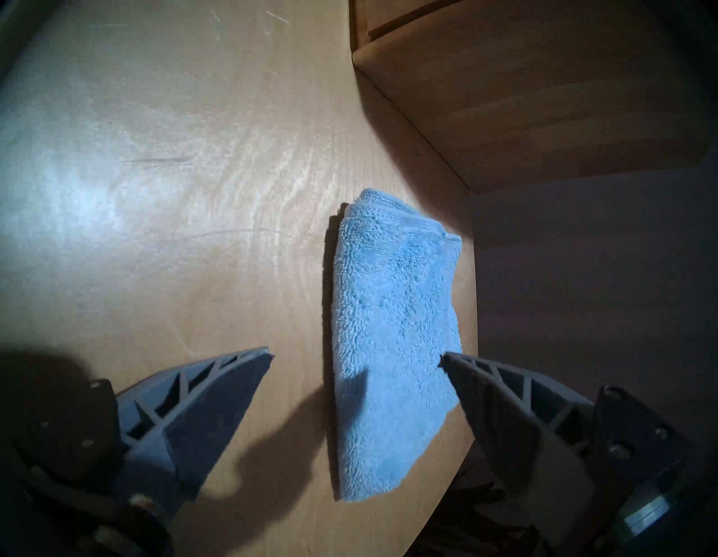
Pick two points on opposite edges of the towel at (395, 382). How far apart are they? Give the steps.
True size ≈ 20.6 cm
Opposite edges: (395, 488), (397, 198)
Apparent size = √((397 − 395)² + (488 − 198)²) = 290 px
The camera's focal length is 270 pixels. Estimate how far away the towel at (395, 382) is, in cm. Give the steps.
Depth = focal length × true size / apparent size = 270 × 20.6 / 290 = 19.2 cm
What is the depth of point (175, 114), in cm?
9.3
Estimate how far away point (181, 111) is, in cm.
9.4
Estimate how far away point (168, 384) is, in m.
0.07
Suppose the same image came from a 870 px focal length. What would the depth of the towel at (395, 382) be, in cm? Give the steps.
Depth = focal length × true size / apparent size = 870 × 20.6 / 290 = 61.8 cm
